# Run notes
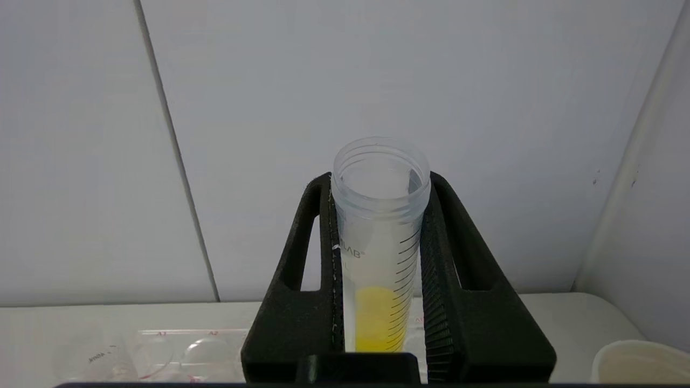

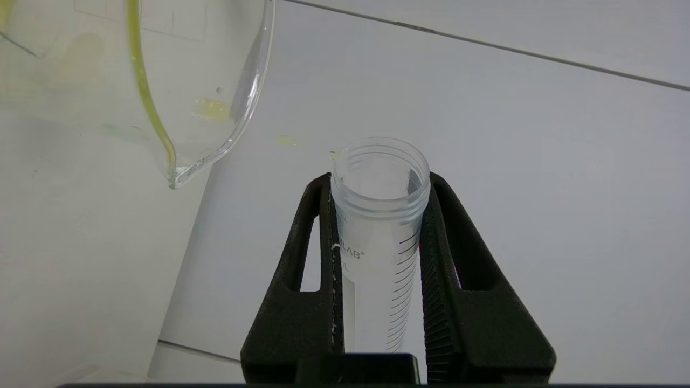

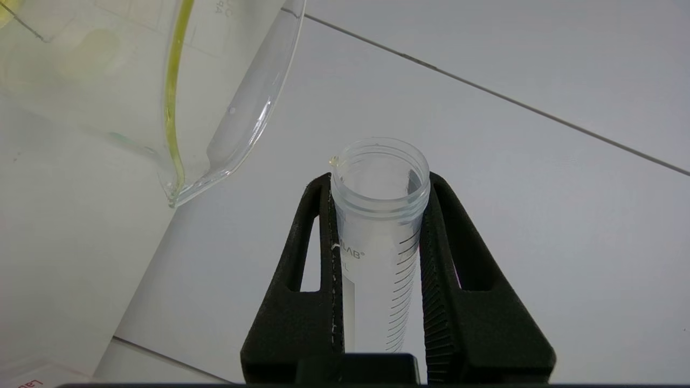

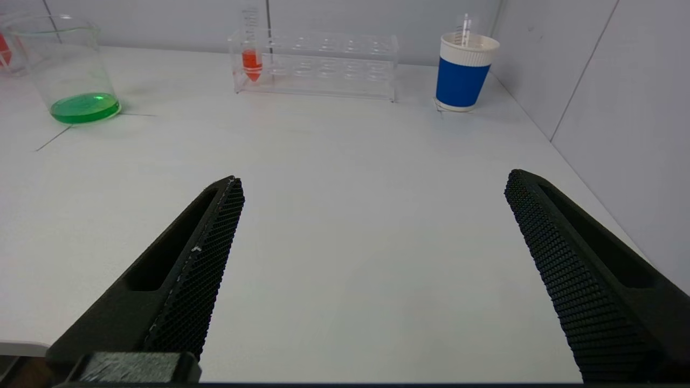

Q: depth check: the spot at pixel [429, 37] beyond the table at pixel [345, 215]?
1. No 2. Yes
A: 2
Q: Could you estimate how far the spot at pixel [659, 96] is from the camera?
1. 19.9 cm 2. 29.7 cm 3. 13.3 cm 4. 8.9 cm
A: 2
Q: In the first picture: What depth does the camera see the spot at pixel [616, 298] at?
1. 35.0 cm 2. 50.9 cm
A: 1
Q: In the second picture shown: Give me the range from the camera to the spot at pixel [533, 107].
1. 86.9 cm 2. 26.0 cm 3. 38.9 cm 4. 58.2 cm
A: 3
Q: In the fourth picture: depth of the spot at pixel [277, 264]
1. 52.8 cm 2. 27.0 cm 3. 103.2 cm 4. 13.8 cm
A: 2
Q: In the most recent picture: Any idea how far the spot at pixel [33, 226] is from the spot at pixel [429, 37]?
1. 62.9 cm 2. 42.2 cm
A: 1
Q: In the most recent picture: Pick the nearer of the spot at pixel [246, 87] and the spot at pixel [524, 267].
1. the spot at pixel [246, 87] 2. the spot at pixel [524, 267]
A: 2
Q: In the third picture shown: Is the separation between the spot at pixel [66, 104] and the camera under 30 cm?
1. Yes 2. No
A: 1
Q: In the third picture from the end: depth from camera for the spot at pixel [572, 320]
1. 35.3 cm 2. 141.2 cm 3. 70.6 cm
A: 1
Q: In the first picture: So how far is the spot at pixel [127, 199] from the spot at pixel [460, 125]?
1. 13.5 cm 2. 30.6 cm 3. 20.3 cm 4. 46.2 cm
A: 2
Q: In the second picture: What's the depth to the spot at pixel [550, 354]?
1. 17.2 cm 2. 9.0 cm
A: 2
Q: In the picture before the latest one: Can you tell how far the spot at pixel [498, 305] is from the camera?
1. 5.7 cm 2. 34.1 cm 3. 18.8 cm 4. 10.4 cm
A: 4
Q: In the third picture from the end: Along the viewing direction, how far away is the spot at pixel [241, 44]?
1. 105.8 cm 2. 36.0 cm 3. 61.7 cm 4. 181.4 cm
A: 2
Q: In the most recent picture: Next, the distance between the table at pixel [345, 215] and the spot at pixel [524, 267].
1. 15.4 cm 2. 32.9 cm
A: 1
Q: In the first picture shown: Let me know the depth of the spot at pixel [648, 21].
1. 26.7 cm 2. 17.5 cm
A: 1
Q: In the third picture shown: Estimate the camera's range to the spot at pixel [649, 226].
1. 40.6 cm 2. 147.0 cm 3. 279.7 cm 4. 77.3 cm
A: 1
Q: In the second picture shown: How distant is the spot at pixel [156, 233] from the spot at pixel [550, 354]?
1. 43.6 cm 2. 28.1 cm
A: 2
